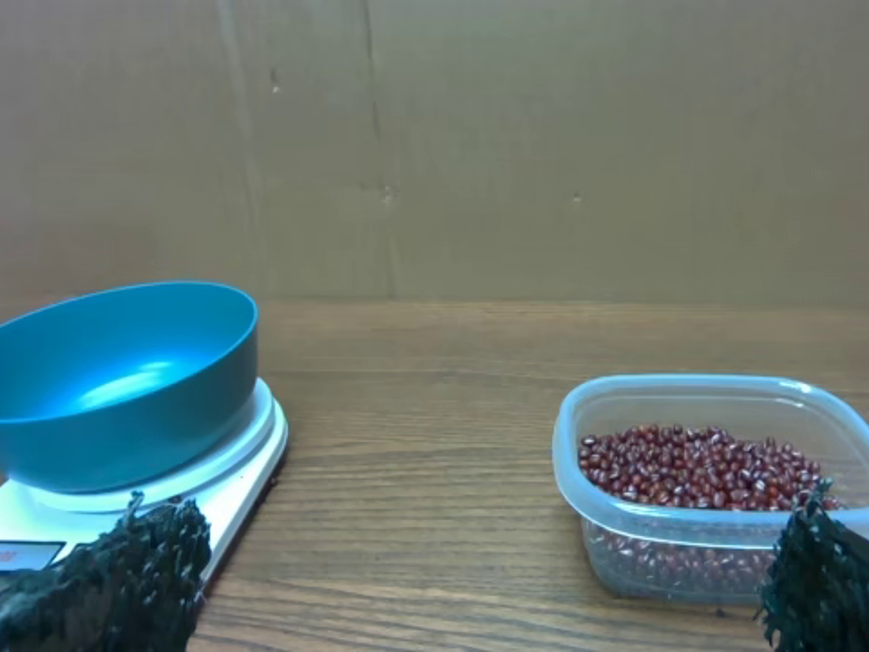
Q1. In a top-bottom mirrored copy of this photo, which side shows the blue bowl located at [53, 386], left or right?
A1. left

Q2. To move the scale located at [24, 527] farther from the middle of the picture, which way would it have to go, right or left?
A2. left

